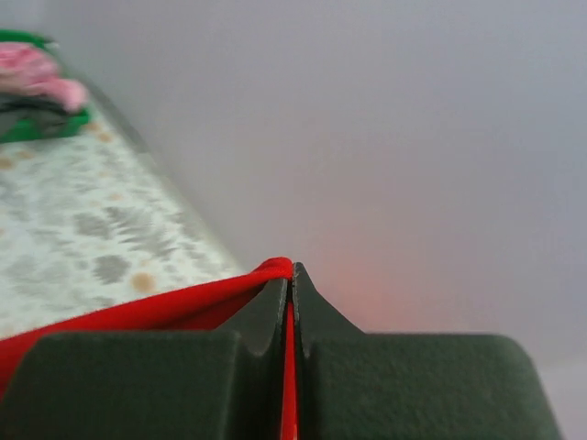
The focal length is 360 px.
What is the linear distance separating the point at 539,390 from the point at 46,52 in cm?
104.7

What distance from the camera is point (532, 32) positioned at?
432 millimetres

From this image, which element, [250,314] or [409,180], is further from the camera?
[409,180]

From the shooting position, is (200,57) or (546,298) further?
(200,57)

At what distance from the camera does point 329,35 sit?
0.553m

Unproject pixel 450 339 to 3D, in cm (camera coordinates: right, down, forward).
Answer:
(1.5, 1.1, 3.4)

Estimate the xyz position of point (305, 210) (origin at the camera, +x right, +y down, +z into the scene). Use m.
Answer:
(0.023, -0.026, 0.690)

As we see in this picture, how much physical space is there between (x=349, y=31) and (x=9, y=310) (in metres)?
0.644

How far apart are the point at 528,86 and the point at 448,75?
0.323ft

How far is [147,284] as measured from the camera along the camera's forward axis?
0.655 meters

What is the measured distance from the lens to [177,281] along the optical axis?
695 mm

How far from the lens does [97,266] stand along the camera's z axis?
2.034 ft

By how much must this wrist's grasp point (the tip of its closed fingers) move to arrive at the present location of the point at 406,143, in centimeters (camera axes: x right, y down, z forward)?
(17.6, -14.4, 40.7)

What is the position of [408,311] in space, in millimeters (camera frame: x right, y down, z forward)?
(211, 160, 660)

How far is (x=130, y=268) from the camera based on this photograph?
2.147 ft

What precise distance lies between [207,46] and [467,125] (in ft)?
1.560

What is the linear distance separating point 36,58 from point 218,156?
0.355 metres

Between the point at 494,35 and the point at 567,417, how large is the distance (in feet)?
1.726

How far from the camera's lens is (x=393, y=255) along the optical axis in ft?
2.080

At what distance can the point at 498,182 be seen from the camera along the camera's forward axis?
511mm

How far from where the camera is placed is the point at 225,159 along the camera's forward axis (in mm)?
741

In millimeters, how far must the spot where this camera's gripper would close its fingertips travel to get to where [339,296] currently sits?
595

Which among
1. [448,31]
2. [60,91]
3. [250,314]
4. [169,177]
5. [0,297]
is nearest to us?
[250,314]

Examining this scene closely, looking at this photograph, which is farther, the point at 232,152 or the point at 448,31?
the point at 232,152

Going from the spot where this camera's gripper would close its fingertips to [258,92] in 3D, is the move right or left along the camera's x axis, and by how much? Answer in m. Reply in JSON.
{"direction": "left", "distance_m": 0.063}

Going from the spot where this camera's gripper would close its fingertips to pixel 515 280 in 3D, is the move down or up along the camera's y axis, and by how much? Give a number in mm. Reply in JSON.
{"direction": "down", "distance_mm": 67}

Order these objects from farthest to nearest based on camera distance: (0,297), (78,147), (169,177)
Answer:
(169,177) > (78,147) > (0,297)
